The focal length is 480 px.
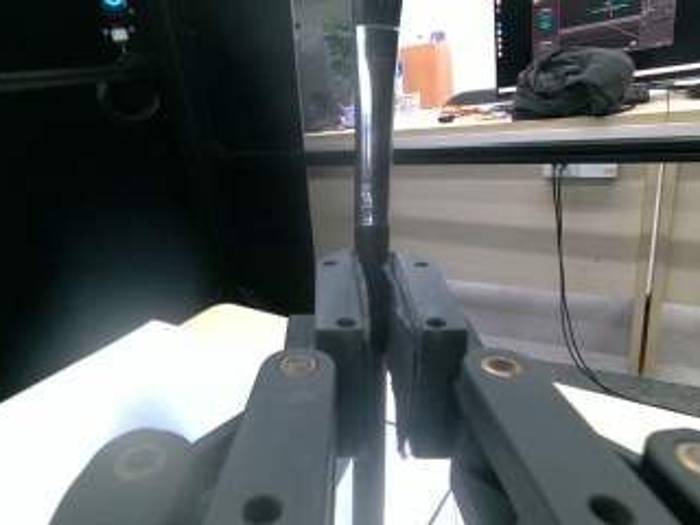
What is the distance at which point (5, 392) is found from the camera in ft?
3.73

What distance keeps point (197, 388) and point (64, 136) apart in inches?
42.41

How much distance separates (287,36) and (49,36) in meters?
0.60

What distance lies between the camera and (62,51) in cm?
117.7

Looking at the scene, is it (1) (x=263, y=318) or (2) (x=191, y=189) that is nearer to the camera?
(1) (x=263, y=318)

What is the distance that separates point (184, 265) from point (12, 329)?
0.52 meters

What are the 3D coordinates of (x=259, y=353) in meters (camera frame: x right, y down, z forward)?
(-0.091, 0.090, 0.470)

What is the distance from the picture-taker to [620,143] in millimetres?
853

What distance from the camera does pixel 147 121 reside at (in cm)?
140.1

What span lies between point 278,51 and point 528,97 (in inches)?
25.71

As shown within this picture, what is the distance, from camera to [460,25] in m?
3.06

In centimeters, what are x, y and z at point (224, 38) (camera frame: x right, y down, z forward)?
(-34.6, -61.5, 128.4)

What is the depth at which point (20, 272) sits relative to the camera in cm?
113.6

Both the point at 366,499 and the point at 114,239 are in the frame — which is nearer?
the point at 366,499

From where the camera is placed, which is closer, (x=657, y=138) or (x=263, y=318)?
(x=263, y=318)

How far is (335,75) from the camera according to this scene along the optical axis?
214.8cm

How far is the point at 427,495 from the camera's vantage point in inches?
11.47
